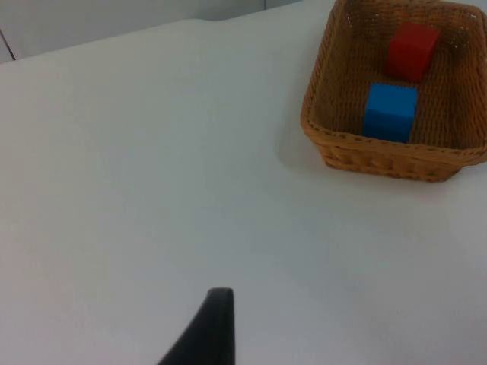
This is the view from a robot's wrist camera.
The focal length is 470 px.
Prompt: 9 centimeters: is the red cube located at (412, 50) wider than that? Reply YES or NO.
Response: NO.

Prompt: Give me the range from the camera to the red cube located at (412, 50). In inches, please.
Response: 22.1 inches.

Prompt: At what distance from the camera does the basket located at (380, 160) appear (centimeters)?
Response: 47.8 centimeters.

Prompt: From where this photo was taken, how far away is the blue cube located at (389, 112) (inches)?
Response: 19.0 inches.

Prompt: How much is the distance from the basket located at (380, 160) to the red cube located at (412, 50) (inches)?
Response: 6.8 inches.

